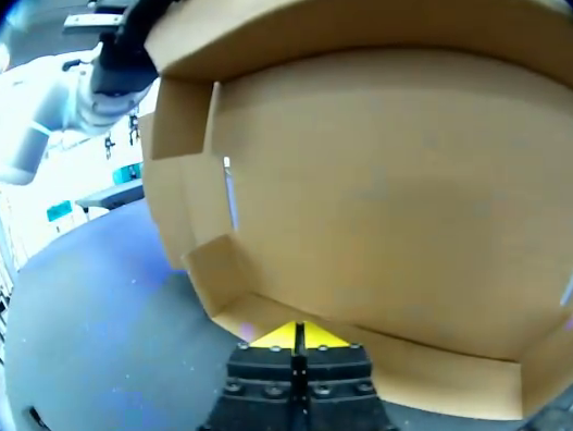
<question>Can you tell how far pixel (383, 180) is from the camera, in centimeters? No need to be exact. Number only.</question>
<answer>8</answer>
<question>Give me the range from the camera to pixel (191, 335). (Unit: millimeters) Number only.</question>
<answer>115</answer>
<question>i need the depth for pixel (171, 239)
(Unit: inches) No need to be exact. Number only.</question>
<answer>7</answer>
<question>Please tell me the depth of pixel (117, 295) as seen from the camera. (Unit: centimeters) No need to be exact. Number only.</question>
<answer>15</answer>
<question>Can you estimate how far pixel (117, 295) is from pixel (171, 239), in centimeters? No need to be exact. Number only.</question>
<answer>7</answer>
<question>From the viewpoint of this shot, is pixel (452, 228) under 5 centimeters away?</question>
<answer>no</answer>
